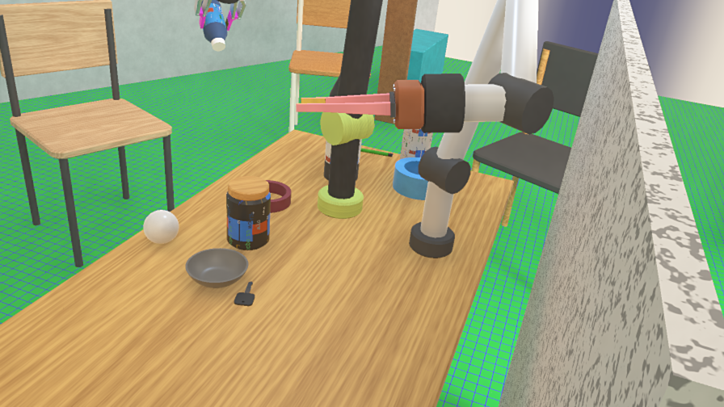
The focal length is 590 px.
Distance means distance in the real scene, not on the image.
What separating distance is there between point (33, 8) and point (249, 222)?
5.329 ft

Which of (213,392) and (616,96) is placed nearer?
(616,96)

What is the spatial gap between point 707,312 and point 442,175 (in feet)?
2.493

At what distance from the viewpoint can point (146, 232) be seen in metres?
0.966

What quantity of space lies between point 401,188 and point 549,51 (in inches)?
56.17

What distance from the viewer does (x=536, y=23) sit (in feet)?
2.685

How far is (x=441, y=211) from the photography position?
1.008 metres

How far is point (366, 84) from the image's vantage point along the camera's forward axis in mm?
1028

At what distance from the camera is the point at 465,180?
990 millimetres

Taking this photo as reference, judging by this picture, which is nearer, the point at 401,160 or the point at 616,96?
the point at 616,96

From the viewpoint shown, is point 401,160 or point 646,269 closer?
point 646,269

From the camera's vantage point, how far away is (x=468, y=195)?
50.33 inches

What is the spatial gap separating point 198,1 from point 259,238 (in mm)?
605

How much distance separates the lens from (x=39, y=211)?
2451mm

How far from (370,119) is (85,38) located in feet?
5.387

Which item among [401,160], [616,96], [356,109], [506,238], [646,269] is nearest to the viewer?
[646,269]

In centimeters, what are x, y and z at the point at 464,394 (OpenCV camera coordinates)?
(30.8, 57.6, 176.9)

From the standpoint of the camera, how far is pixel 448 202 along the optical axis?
100.5cm

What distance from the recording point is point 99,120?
2191mm

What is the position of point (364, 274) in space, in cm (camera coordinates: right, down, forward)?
(0.5, 11.8, 97.1)

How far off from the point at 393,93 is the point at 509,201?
2.005 metres

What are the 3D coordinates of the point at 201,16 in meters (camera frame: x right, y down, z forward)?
(-0.361, -0.422, 1.322)

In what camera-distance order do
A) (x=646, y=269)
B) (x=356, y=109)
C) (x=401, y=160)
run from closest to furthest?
(x=646, y=269)
(x=356, y=109)
(x=401, y=160)
